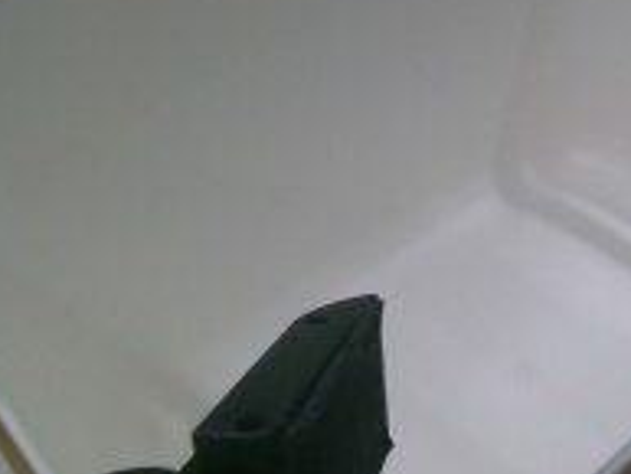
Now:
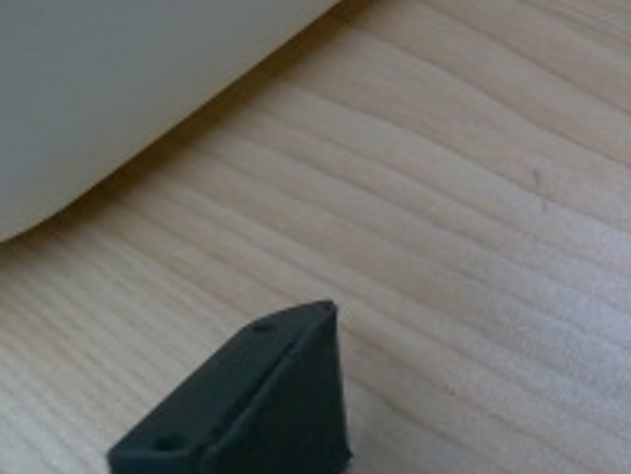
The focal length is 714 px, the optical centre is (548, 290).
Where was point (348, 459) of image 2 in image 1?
on the gripper
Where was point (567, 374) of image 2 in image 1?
out of view
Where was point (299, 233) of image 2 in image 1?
out of view
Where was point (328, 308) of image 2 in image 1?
on the gripper
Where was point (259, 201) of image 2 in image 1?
out of view
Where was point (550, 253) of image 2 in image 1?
out of view
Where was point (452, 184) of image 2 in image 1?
out of view
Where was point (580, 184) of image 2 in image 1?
out of view
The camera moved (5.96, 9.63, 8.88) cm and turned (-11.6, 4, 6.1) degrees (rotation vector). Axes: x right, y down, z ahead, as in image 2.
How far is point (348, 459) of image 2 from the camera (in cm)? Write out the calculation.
Same point in image 1: it moves with the camera, so can't triangulate
Depth: about 10.4 cm
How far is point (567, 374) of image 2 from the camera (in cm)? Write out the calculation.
Same point in image 1: out of view, so can't triangulate
Depth: about 11.1 cm
